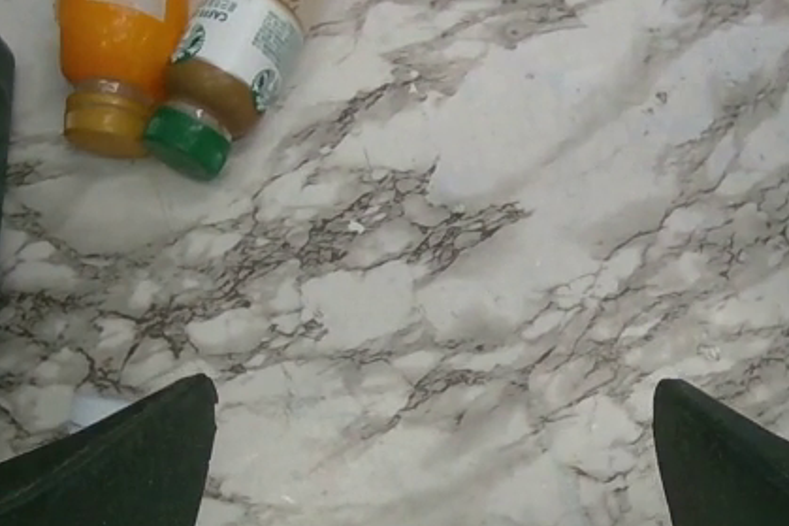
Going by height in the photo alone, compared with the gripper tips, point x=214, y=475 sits lower.
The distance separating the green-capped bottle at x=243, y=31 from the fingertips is 27.6 centimeters.
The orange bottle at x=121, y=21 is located 30.0 centimeters from the end effector's fingertips.
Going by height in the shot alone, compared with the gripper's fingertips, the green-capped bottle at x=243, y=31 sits higher.
